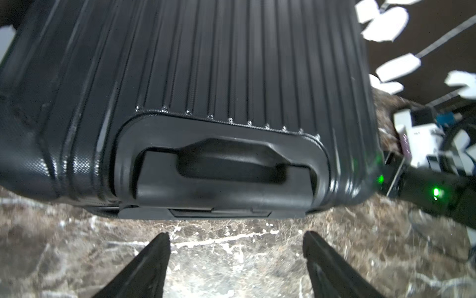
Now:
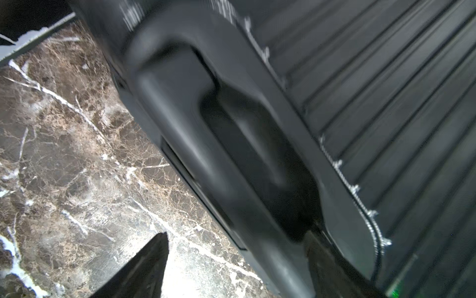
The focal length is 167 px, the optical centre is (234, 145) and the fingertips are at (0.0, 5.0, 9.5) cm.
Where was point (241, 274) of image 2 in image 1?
[232, 240]
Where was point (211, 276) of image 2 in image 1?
[208, 259]
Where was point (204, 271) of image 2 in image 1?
[200, 258]
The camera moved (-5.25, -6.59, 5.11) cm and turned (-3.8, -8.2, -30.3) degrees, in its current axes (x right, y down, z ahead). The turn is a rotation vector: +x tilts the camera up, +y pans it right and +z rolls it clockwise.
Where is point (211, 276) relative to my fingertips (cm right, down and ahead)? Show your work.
Same point in image 1: (208, 259)
Lens distortion: small
Corrected for the turn = (208, 259) rotated by (3.8, 8.2, 30.3) degrees = (184, 220)
Parallax in y = 220 - 276 = -56 px
Pixels from centre = 220 - 145 = 75 px
Depth = (focal length * move down - pixels from centre * move ahead) / parallax = (167 * (-6.59) - 75 * 5.11) / (-56) = (-1100.53 - 383.25) / (-56) = -1483.78 / (-56) = 26.5 cm
Right of the camera: about -3.7 cm
Down from the camera: about 19.5 cm
Offset = (right, down, depth) - fingertips = (-3.7, 19.5, 26.5) - (0.0, 5.0, 9.5) = (-3.7, 14.5, 17.0) cm
Between the fingers? no
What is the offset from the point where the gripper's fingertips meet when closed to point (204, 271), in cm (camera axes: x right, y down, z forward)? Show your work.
Same point in image 1: (200, 258)
Lens distortion: small
Corrected for the turn = (200, 258) rotated by (3.8, 8.2, 30.3) degrees = (179, 215)
Parallax in y = 215 - 271 = -56 px
Pixels from centre = 215 - 145 = 70 px
Depth = (focal length * move down - pixels from centre * move ahead) / parallax = (167 * (-6.59) - 70 * 5.11) / (-56) = (-1100.53 - 357.7) / (-56) = -1458.23 / (-56) = 26.0 cm
Right of the camera: about -4.7 cm
Down from the camera: about 18.3 cm
Offset = (right, down, depth) - fingertips = (-4.7, 18.3, 26.0) - (0.0, 5.0, 9.5) = (-4.7, 13.3, 16.5) cm
Between the fingers? no
